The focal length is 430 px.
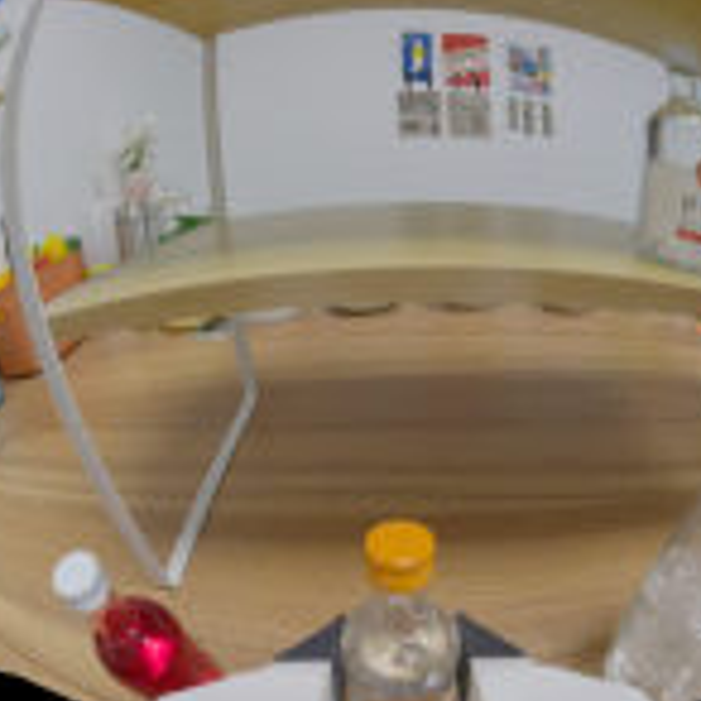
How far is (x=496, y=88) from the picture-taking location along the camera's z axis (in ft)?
5.024

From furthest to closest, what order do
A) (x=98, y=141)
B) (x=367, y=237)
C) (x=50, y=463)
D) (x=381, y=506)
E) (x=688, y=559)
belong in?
1. (x=98, y=141)
2. (x=50, y=463)
3. (x=381, y=506)
4. (x=367, y=237)
5. (x=688, y=559)

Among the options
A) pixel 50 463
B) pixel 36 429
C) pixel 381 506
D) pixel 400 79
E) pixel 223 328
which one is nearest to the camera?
pixel 381 506

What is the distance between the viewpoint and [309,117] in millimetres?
1674

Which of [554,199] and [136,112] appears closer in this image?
[136,112]

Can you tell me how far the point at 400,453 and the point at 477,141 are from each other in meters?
1.787

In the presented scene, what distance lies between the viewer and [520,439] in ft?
0.930

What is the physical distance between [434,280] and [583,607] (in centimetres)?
17.5

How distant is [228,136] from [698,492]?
206.0 centimetres

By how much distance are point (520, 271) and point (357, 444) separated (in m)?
0.214

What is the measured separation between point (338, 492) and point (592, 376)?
0.273 m

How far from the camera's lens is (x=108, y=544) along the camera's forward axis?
21.7cm

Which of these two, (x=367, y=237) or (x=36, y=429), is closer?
(x=367, y=237)

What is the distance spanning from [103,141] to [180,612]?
55.84 inches

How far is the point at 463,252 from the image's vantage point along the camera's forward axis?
4.73 inches

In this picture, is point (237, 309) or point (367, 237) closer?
point (237, 309)

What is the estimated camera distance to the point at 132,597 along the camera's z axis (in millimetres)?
118

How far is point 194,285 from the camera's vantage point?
0.113m

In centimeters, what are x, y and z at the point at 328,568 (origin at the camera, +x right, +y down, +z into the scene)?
(-1.3, 11.3, 19.7)

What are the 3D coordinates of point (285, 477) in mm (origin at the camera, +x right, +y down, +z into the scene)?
(-44, 83, 268)

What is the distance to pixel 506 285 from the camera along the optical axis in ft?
0.348

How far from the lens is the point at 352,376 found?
15.30 inches

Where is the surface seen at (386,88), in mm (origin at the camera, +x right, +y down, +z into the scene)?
(125, -1184, 1593)
